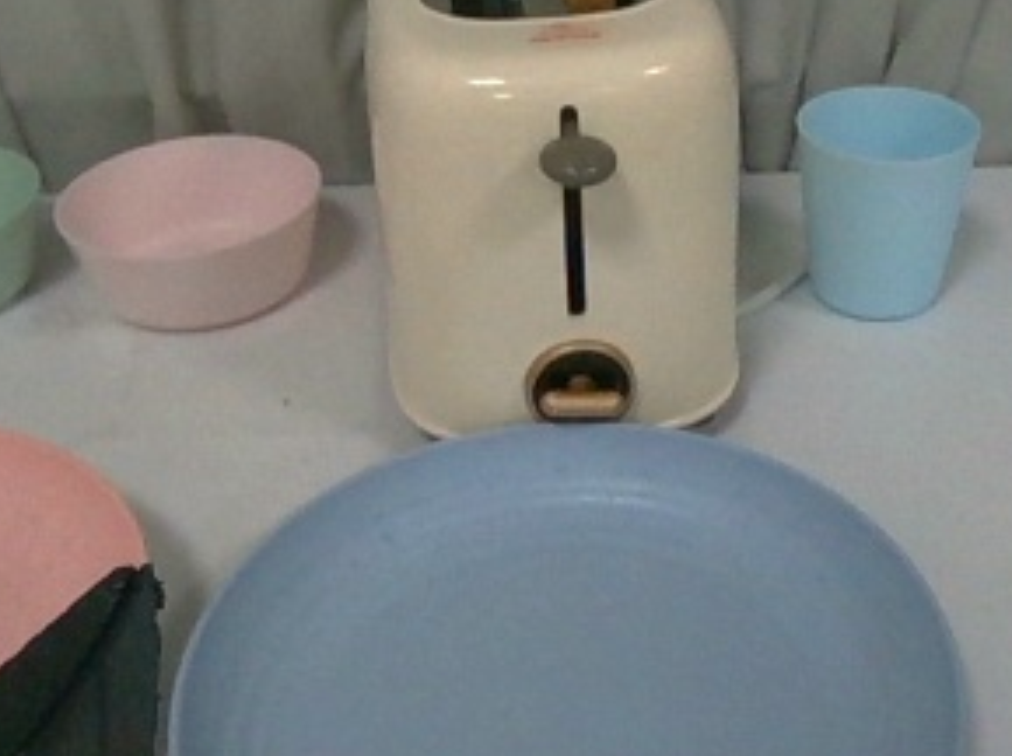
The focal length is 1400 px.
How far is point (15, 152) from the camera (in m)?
0.70
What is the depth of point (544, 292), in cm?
47.8
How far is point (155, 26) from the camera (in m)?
0.66
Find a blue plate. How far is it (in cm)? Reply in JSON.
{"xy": [572, 719], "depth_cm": 41.5}
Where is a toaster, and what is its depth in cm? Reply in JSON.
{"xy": [555, 148], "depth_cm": 44.1}
